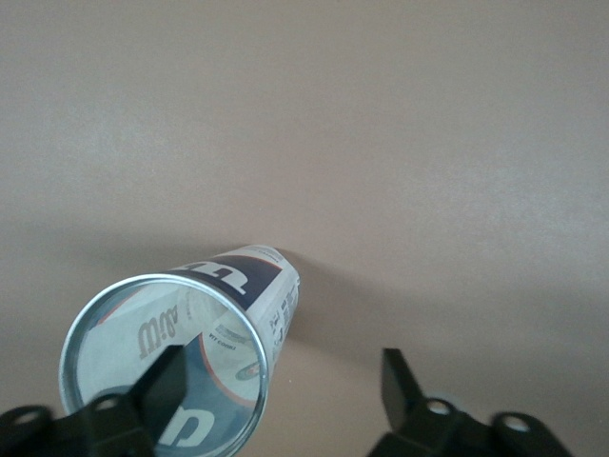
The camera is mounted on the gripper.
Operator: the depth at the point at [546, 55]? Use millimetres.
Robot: ~318mm
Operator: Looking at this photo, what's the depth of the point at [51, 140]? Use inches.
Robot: ~13.5in
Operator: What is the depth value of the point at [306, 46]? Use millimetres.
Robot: ~329mm
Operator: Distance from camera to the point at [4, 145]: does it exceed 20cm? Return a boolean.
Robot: True
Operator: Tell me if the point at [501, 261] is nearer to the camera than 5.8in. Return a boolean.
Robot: False
